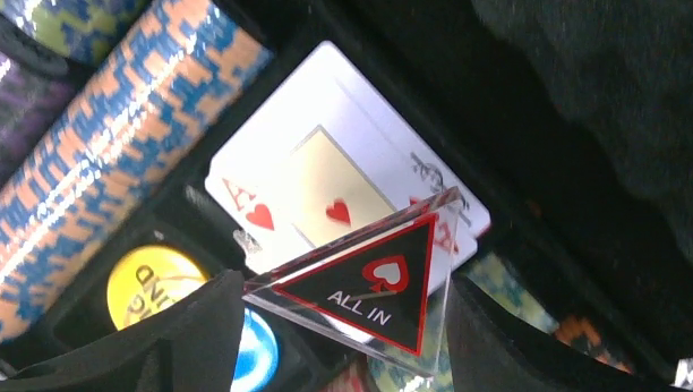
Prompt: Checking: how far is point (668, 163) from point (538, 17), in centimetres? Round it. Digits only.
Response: 6

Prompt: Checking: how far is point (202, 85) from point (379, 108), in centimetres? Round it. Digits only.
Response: 6

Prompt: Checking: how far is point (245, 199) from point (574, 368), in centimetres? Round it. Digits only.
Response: 14

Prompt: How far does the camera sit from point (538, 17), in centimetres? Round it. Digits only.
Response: 14

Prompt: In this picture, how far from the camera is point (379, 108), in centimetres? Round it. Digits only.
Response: 17

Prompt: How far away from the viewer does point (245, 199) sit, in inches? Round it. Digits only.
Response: 7

